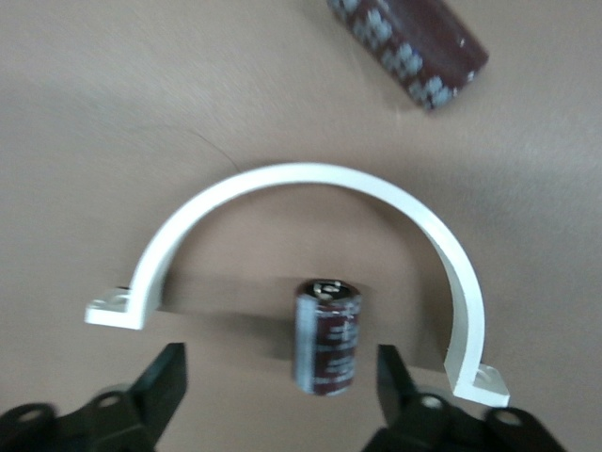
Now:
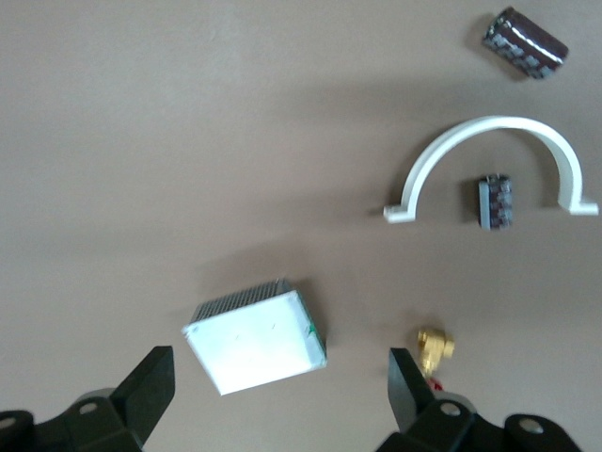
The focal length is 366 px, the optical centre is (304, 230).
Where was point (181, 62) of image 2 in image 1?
out of view
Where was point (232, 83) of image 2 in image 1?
out of view
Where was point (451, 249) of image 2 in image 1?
[238, 396]
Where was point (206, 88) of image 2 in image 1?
out of view
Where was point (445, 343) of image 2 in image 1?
out of view
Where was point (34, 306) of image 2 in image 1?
out of view
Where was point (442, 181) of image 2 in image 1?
[232, 265]
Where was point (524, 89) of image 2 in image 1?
[406, 128]
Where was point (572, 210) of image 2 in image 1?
[459, 389]
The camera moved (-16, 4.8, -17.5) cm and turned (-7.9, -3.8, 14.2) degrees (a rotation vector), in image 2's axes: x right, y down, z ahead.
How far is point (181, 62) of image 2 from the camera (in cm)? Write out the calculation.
In image 1: out of view, so can't triangulate
Estimated depth ~ 32.7 cm
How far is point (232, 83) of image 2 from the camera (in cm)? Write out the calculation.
In image 1: out of view, so can't triangulate
Estimated depth ~ 33.3 cm
